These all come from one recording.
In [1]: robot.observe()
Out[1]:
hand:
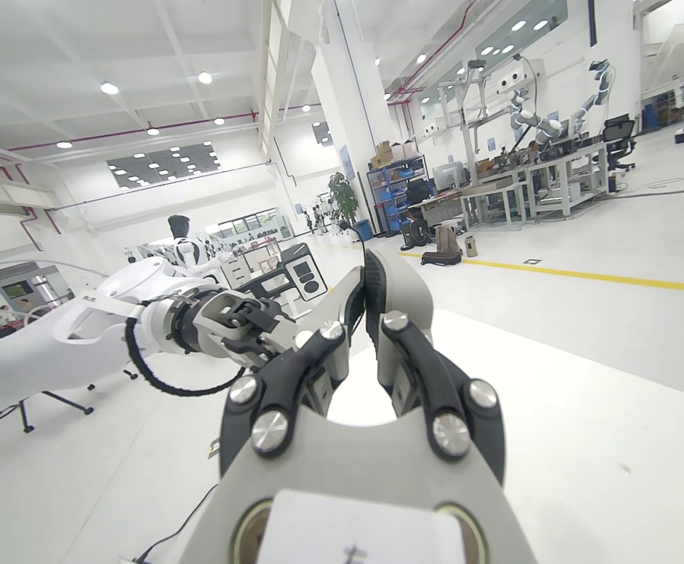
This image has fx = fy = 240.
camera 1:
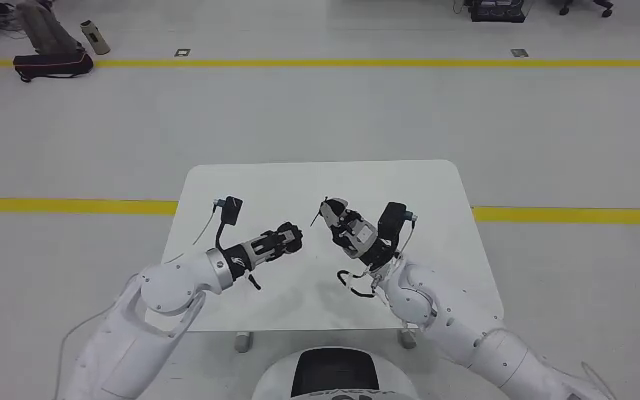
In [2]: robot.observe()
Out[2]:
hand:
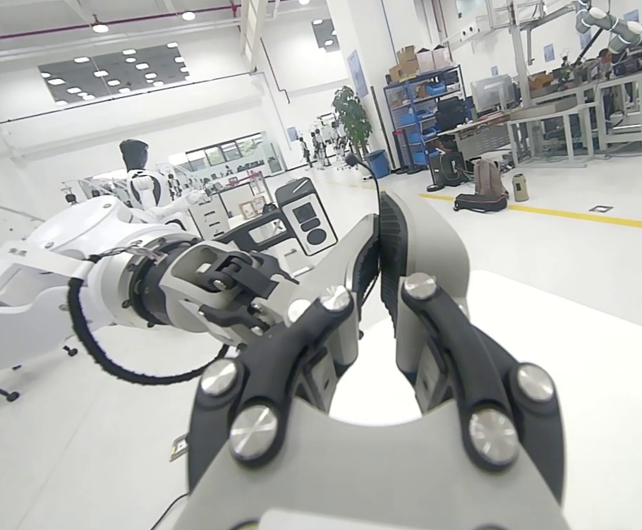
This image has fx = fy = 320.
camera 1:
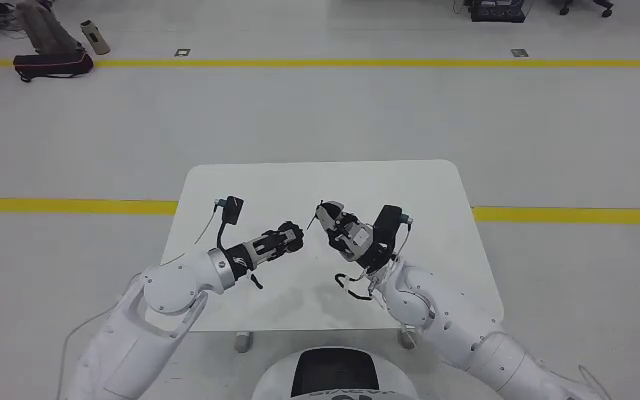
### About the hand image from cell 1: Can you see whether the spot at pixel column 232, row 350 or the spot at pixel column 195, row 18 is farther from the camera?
spot at pixel column 195, row 18

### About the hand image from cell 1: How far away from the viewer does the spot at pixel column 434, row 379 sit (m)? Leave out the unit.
0.07

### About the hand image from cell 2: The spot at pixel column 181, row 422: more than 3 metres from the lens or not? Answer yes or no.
No.

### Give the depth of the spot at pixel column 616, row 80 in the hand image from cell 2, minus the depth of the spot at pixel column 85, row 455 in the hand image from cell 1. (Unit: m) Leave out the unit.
0.66

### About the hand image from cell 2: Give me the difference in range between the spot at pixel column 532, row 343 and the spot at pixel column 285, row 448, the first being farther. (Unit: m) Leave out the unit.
0.44

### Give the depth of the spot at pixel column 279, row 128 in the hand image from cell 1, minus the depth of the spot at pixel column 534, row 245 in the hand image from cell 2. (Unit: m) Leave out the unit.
4.85

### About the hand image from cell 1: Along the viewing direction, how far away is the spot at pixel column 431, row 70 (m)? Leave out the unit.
6.23

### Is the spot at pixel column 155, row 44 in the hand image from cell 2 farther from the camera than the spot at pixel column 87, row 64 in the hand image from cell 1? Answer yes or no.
Yes.

